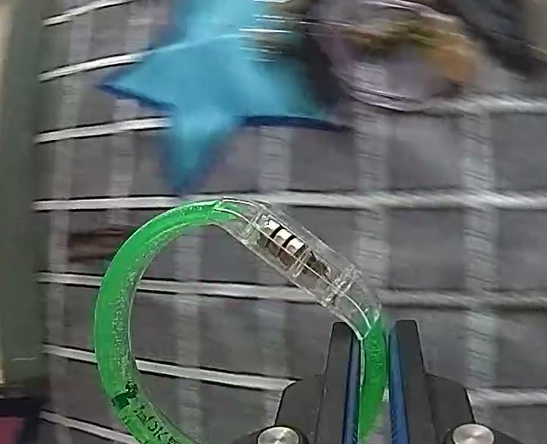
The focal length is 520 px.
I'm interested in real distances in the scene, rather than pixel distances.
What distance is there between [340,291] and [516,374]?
107 millimetres

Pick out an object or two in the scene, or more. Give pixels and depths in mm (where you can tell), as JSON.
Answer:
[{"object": "green bracelet", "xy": [147, 342]}, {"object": "blue star", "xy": [214, 64], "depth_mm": 248}]

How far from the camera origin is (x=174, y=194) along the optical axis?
249mm

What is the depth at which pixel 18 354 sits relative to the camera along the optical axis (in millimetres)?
251

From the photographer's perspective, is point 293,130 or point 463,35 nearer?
point 463,35

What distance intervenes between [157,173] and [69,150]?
0.230 feet

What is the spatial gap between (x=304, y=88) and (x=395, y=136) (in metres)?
0.048

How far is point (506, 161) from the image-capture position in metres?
0.187

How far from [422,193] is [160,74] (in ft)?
0.492

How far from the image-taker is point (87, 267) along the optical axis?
0.886 ft

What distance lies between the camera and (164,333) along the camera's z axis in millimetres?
245

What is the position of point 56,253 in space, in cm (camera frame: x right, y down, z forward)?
(-12.7, 1.8, 28.2)

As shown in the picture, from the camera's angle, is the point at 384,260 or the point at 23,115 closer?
the point at 384,260

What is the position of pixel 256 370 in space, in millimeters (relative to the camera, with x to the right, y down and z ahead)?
(-9, 65, 223)

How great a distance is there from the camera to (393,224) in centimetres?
20.3

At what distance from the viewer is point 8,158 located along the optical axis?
26.8cm

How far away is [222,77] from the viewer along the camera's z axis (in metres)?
0.244

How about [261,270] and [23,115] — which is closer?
[261,270]
